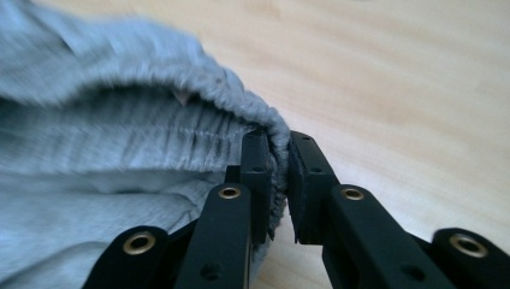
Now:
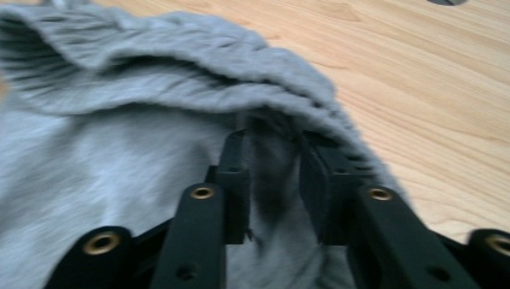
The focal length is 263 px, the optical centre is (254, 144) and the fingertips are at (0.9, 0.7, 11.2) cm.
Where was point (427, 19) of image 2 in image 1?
[341, 13]
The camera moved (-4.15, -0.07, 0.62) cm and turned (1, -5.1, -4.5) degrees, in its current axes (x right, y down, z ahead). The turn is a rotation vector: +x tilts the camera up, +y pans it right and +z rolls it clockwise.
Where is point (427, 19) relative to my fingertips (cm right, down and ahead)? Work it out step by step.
Same point in image 1: (341, 13)
Lens distortion: small
Without the rotation = (341, 13) rotated by (-1, 5.1, 4.5) degrees = (377, 22)
Parallax in x = 377 - 427 = -50 px
Pixels from centre = 377 - 254 = 123 px
Depth = (focal length * move right - pixels from centre * move ahead) / parallax = (263 * (-4.15) - 123 * 0.62) / (-50) = (-1091.45 - 76.26) / (-50) = -1167.71 / (-50) = 23.4 cm
Right of the camera ~ 15.6 cm
Down from the camera ~ -11.2 cm
Offset = (right, down, depth) - fingertips = (15.6, -11.2, 23.4) - (0.9, 0.7, 11.2) = (14.7, -11.9, 12.2) cm
Between the fingers? no
